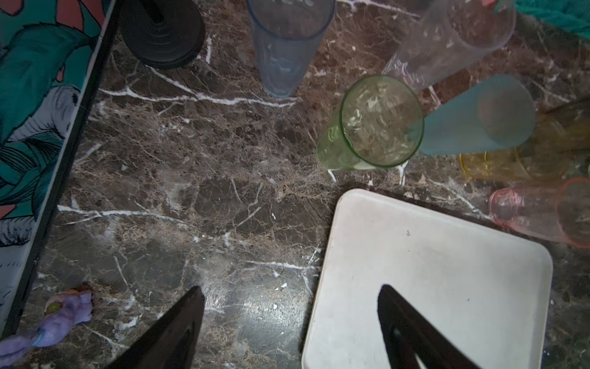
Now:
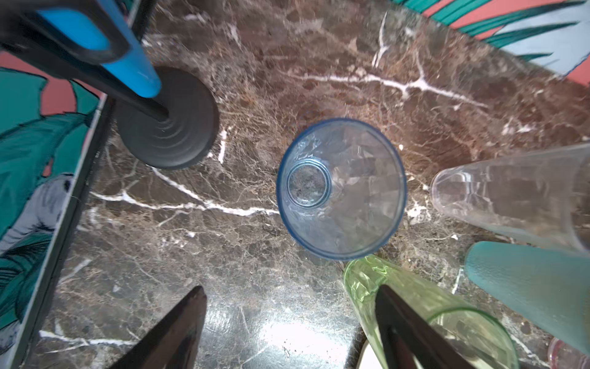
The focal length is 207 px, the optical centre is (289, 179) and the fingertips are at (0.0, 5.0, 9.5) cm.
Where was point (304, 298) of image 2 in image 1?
[285, 170]
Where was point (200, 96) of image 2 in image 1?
[188, 6]
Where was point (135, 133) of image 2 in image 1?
[136, 31]
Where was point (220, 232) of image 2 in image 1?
[211, 119]
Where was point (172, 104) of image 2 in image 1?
[166, 10]
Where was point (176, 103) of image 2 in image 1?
[169, 9]
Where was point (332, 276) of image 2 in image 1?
[306, 151]
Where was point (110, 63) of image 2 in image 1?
out of view
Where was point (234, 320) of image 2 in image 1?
[227, 190]
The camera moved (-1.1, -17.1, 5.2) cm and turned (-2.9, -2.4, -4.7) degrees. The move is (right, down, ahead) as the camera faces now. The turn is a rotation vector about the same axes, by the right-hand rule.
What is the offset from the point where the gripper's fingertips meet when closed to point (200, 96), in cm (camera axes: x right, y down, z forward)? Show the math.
Match in image 1: (188, 6)
Lens distortion: small, but non-square pixels can throw off triangulation
Depth ~ 24.3 cm
Right of the camera ~ -10.5 cm
Down from the camera ~ -9.1 cm
From the fingertips = (right, down, depth) - fingertips = (-10.5, -9.1, 24.3) - (0.0, 5.0, 9.5) = (-10.5, -14.1, 14.8) cm
Would the fingertips close on that exact spot? no
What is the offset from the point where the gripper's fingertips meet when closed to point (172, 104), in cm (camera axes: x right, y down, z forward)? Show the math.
Match in image 1: (166, 10)
Lens distortion: small, but non-square pixels can throw off triangulation
Depth ~ 23.6 cm
Right of the camera ~ -13.4 cm
Down from the camera ~ -7.9 cm
From the fingertips = (right, down, depth) - fingertips = (-13.4, -7.9, 23.6) - (0.0, 5.0, 9.5) = (-13.4, -12.9, 14.1) cm
Would the fingertips close on that exact spot? no
